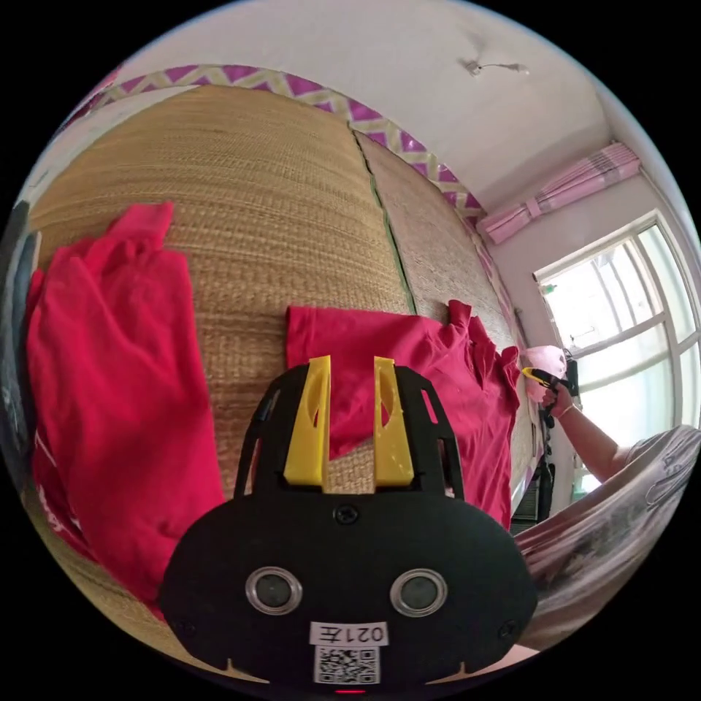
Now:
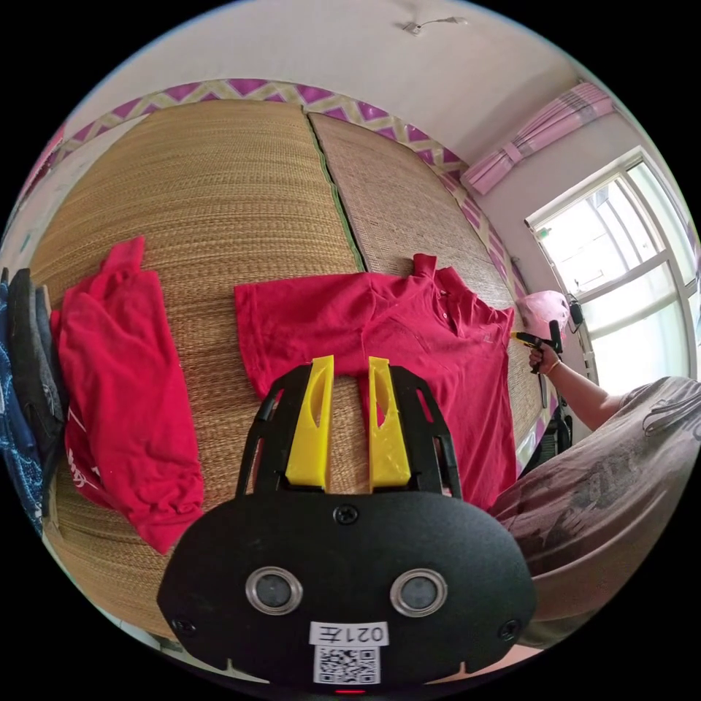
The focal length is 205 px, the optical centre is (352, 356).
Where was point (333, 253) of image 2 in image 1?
[388, 287]
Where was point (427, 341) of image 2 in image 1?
[464, 395]
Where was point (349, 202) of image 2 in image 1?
[397, 234]
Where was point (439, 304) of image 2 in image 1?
[468, 354]
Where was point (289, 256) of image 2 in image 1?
[349, 281]
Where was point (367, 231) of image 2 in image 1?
[413, 268]
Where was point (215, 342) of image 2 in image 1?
[257, 375]
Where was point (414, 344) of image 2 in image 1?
[454, 397]
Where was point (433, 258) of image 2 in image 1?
[468, 307]
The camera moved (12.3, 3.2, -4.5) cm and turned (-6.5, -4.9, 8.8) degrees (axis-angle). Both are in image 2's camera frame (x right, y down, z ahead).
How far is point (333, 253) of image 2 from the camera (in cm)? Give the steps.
Match in image 1: (388, 287)
Lens distortion: too large to triangulate
Estimated depth ≈ 41.9 cm
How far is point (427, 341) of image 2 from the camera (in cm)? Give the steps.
Match in image 1: (464, 395)
Lens distortion: too large to triangulate
Estimated depth ≈ 45.1 cm
